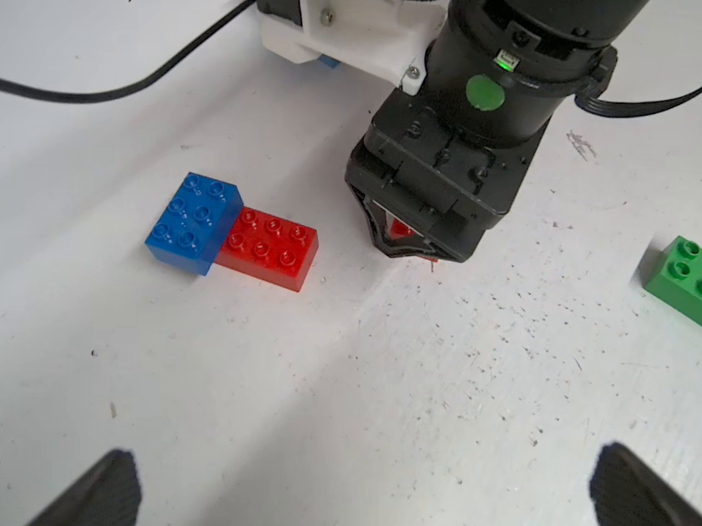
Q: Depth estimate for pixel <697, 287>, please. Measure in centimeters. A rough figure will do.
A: approx. 26 centimeters
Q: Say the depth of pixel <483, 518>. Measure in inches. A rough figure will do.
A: approx. 9 inches
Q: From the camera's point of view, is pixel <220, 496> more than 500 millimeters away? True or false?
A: false
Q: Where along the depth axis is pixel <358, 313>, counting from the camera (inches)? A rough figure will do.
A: approx. 11 inches
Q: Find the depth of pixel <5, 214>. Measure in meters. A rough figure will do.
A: approx. 0.31 meters
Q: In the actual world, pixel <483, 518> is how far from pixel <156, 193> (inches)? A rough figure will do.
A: approx. 10 inches
